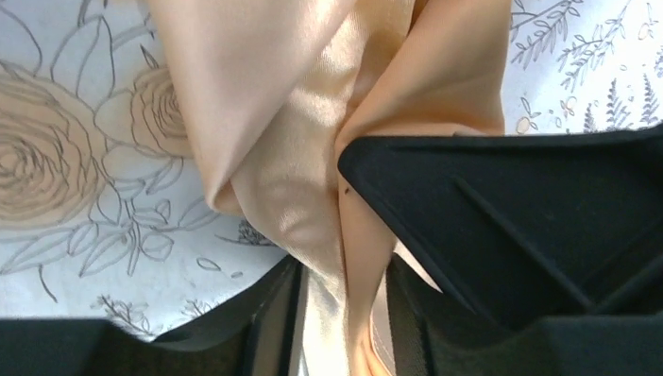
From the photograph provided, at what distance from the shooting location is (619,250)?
0.094 m

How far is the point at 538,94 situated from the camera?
0.181m

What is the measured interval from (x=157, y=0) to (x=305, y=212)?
0.237 feet

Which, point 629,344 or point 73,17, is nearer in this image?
point 629,344

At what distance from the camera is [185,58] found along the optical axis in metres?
0.102

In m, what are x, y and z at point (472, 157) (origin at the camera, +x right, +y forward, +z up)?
(0.040, 0.113, 0.009)

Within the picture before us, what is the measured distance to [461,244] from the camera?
0.110 metres

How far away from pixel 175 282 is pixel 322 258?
0.049 m

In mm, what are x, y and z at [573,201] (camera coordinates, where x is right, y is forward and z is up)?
(62, 100, -3)

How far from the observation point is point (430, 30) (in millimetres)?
120

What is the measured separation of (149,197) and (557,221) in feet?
0.367

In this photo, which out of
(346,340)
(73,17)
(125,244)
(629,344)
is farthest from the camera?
(346,340)

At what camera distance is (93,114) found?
105 mm

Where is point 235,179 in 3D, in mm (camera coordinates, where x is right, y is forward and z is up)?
(-28, 119, 2)

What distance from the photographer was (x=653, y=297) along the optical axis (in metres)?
0.083

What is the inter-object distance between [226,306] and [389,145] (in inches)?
2.53

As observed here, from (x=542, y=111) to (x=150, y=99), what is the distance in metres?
0.166

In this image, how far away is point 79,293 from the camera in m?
0.119

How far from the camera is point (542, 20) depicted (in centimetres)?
16.5

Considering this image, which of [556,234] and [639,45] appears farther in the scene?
[639,45]

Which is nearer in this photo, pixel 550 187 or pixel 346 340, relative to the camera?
pixel 550 187

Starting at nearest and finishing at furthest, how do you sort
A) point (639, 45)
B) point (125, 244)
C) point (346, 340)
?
point (125, 244) < point (346, 340) < point (639, 45)

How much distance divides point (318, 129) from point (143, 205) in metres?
0.056
